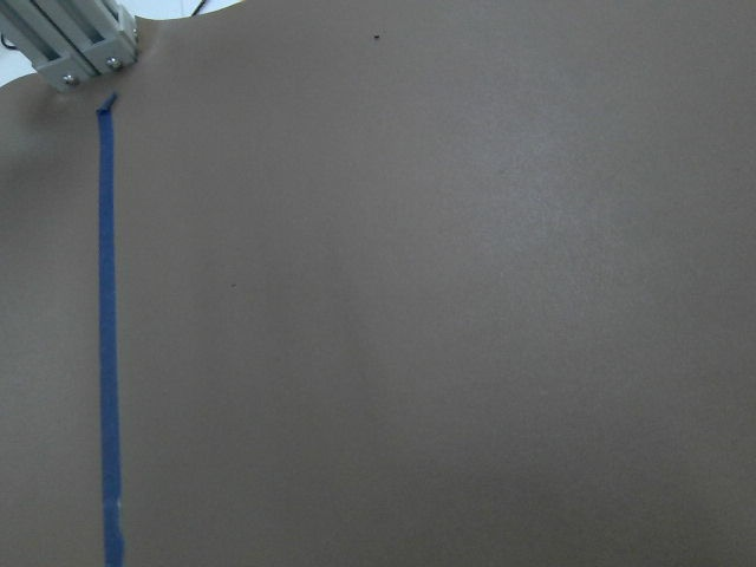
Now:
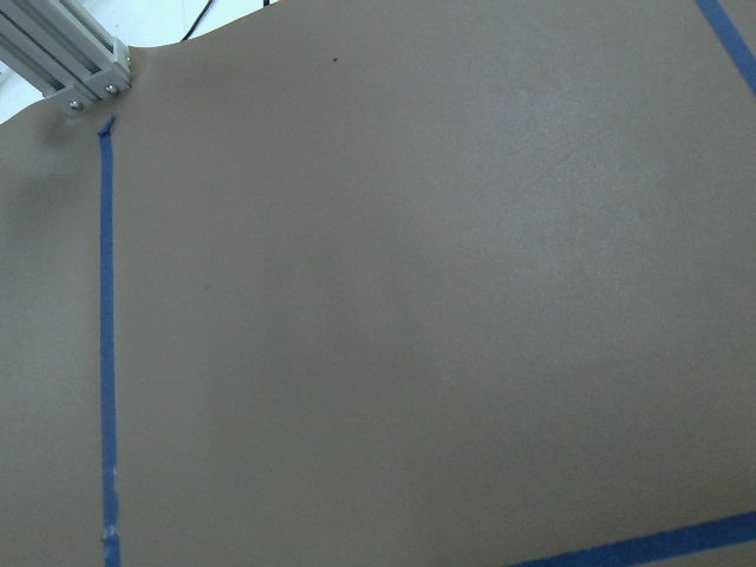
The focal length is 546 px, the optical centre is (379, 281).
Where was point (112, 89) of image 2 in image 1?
[115, 62]
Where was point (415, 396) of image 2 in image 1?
[492, 409]
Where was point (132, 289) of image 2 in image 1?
[139, 286]
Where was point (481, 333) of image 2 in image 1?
[567, 336]
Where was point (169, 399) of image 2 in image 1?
[186, 415]
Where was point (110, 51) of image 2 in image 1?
[115, 18]
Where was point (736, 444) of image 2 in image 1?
out of view
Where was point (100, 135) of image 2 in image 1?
[100, 113]
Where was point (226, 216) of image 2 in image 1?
[251, 204]
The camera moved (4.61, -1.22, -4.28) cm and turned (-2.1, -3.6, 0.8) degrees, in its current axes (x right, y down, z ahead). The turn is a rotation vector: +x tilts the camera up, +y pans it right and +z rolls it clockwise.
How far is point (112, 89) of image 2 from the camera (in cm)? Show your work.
In image 1: (115, 62)
Lens distortion: small
Without the rotation = (115, 62) rotated by (2.1, 3.6, -0.8) degrees = (149, 48)
Parallax in y = 48 - 89 = -41 px
Pixels from centre = 48 - 281 = -233 px
Depth = (focal length × move down - pixels from centre × move ahead) / parallax = (546 × (-1.22) - (-233) × (-4.28)) / (-41) = (-666.12 - 997.24) / (-41) = -1663.36 / (-41) = 40.6 cm
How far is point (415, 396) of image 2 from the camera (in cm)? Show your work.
In image 1: (492, 409)
Lens distortion: small
Without the rotation = (492, 409) rotated by (2.1, 3.6, -0.8) degrees = (529, 388)
Parallax in x = 529 - 415 = 114 px
Pixels from centre = 529 - 379 = 150 px
Depth = (focal length × move right - pixels from centre × move ahead) / parallax = (546 × 4.61 - 150 × (-4.28)) / 114 = (2517.06 - (-642)) / 114 = 3159.06 / 114 = 27.7 cm
